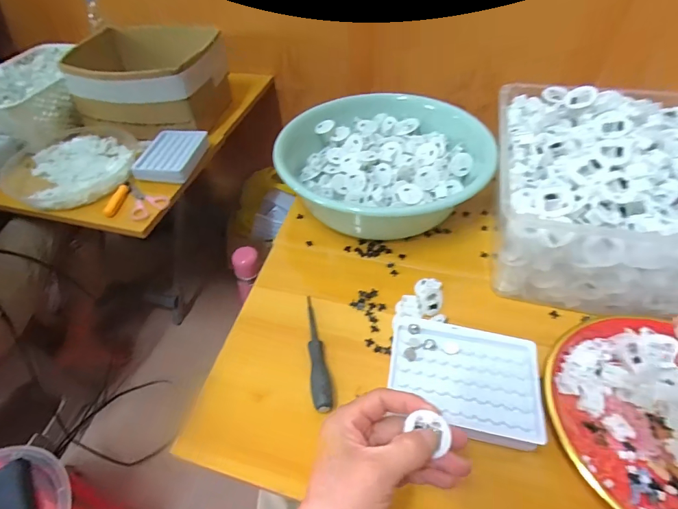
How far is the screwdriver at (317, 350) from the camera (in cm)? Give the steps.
Edges: (310, 298), (321, 412)
Physical size across the view ≈ 12.9 cm
Size in pixels = √((321 - 310)² + (412 - 298)²) = 115 px
Focal length ≈ 390 px
Depth = focal length × physical size / size in pixels = 390 × 12.9 / 115 = 43.7 cm
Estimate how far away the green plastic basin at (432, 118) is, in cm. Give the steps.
Edges: (273, 166), (496, 166)
Physical size across the view ≈ 36.0 cm
Size in pixels = 496 - 273 = 223 px
Depth = focal length × physical size / size in pixels = 390 × 36.0 / 223 = 63.0 cm
